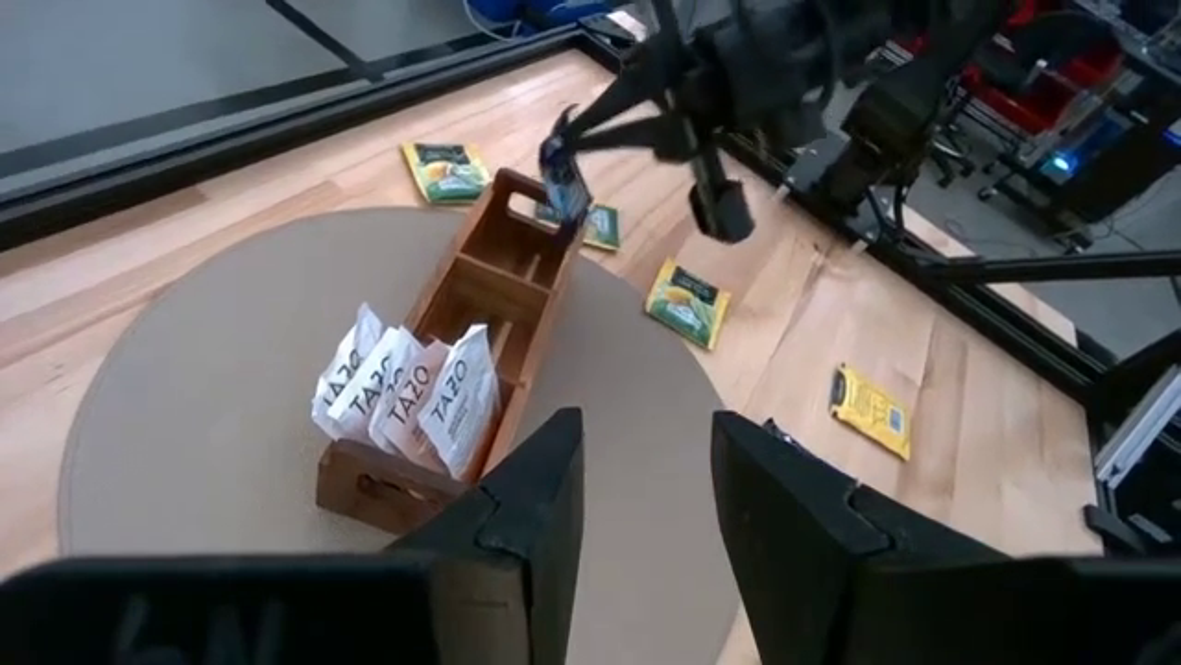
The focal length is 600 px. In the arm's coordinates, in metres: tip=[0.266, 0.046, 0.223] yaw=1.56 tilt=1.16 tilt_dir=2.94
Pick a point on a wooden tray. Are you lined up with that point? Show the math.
Wooden tray: pixel (502, 274)
Where the gripper would land if it went straight down: below the picture
Error right in the picture ≈ -0.005 m
Error up in the picture ≈ 0.229 m
Picture right, in the arm's axes = (cos(yaw), sin(yaw)) = (cos(1.56), sin(1.56)) = (0.011, 1.000)
Picture up, in the arm's axes = (-sin(yaw), cos(yaw)) = (-1.000, 0.011)
Move = error right * picture right + error up * picture up = -0.005 * (0.011, 1.000) + 0.229 * (-1.000, 0.011) = (-0.229, -0.002) m
Goal = tip + move = (0.266, 0.046) + (-0.229, -0.002) = (0.037, 0.044) m
Length of the move = sqrt((-0.229)^2 + (-0.002)^2) = 0.229 m
Lined up (within 0.02 m)? 0.229 >= 0.02, so no
